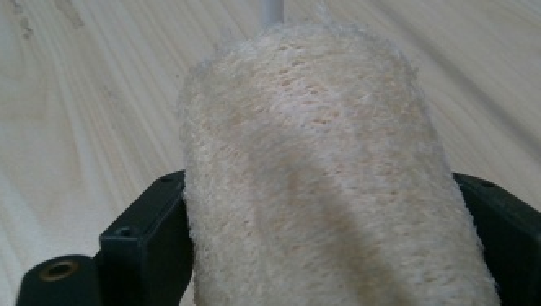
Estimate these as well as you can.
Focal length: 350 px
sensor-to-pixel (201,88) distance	78 millimetres
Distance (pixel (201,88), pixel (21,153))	133 millimetres
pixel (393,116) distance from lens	69 millimetres
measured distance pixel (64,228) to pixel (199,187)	105 millimetres
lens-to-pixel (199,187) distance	74 millimetres
